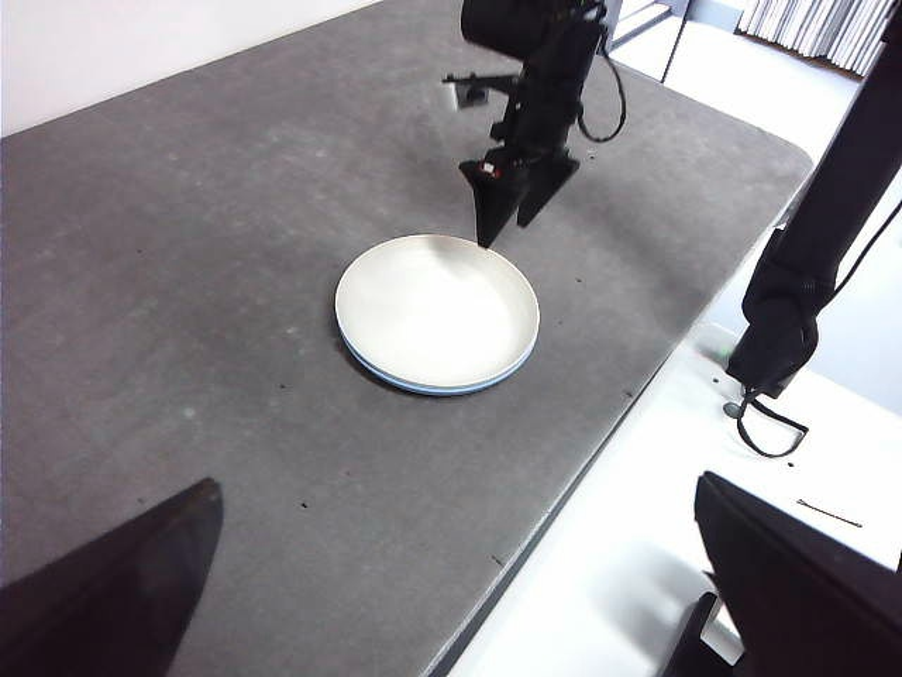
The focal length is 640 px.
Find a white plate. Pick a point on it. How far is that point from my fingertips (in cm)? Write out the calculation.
Where the fingertips would meet: pixel (467, 493), depth ~ 12.3 cm
White plate: pixel (437, 313), depth ~ 65.4 cm
Ahead = object depth - fingertip depth = 65.4 - 12.3 = 53.1 cm
Right of the fingertips ~ -2.6 cm
Down from the fingertips ~ -5.6 cm
Distance = sqrt(ahead**2 + right**2 + down**2) = sqrt(53.1**2 + (-2.6)**2 + (-5.6)**2) = 53.5 cm
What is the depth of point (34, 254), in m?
0.656
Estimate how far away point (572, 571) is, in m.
0.498
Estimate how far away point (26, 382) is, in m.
0.556
